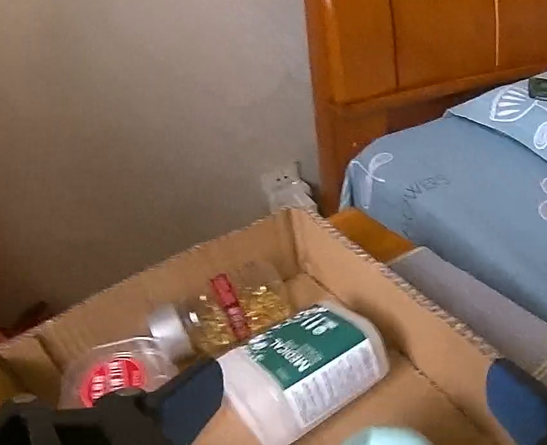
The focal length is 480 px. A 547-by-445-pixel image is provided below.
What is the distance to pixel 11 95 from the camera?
684 mm

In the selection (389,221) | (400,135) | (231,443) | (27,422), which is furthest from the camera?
(400,135)

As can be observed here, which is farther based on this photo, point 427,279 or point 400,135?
point 400,135

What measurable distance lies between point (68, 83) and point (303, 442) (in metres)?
0.691

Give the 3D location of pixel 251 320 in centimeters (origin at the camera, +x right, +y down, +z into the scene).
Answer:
(-1.5, 6.4, 31.2)

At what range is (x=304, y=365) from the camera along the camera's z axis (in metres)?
0.234

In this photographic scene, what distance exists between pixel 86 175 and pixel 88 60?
0.199 metres

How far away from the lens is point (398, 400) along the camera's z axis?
0.255 meters

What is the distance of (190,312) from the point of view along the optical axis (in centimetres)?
30.9

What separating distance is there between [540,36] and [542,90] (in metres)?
0.267

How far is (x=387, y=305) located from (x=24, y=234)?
73.1 cm

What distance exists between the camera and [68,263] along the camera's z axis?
0.856 meters

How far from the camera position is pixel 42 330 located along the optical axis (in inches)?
11.18

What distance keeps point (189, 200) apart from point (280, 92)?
0.266 m

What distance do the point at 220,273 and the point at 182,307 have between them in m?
0.039

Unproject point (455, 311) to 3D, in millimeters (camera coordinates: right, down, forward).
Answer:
(132, 65, 331)

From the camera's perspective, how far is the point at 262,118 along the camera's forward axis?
2.973 ft

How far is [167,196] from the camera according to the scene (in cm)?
89.3

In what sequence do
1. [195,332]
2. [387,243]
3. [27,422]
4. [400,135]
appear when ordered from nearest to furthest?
[27,422], [195,332], [387,243], [400,135]

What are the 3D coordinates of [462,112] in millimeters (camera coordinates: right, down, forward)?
(323, -196, 776)

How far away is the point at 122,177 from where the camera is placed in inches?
33.02

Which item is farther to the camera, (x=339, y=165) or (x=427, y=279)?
(x=339, y=165)

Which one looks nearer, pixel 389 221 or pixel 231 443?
pixel 231 443
